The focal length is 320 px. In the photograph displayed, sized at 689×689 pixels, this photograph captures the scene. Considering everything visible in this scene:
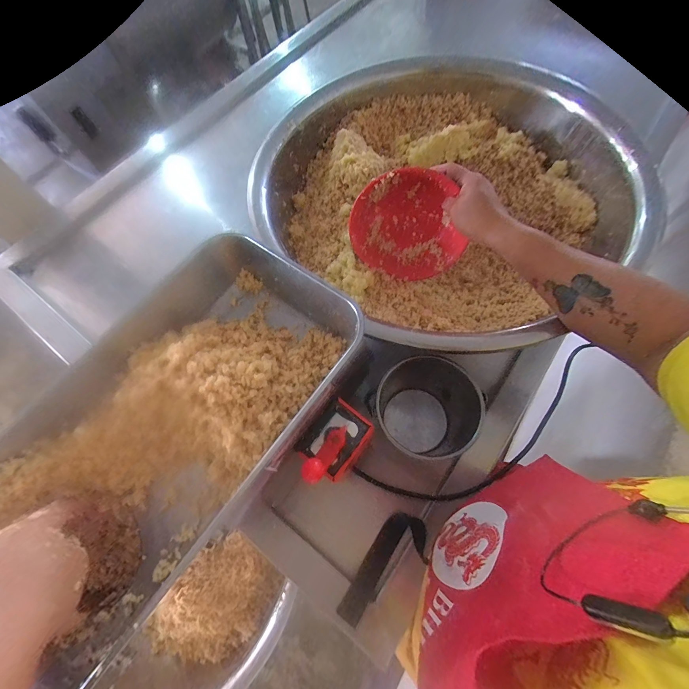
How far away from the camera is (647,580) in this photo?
178 mm

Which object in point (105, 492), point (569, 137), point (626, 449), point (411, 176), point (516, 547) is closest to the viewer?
point (516, 547)

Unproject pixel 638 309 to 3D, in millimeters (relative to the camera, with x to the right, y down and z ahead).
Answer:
(297, -35, 319)

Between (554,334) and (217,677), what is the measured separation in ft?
2.946

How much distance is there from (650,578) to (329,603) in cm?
39.6

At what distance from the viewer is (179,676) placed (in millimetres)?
650

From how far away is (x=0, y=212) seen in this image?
4.583 ft

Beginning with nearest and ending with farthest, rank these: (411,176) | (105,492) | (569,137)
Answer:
(105,492) < (411,176) < (569,137)

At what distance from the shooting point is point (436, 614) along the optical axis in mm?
274

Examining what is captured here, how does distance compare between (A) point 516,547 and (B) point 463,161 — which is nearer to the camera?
(A) point 516,547

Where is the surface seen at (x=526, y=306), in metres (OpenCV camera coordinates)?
(0.290, -0.060, 0.504)

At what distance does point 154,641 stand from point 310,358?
30.65 inches

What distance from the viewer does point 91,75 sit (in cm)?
149.4

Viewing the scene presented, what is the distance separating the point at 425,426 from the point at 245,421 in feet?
1.070

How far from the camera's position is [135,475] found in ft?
0.992

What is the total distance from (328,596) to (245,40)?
2.690m

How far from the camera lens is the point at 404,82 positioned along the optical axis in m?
0.620

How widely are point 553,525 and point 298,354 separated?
0.262 m

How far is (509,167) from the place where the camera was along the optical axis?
1.956 ft

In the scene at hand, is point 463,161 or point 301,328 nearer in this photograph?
point 301,328

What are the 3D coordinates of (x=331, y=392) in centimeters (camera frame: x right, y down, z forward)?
(-1.6, 5.7, 37.0)

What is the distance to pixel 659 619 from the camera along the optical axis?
154 mm

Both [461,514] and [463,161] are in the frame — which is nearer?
[461,514]
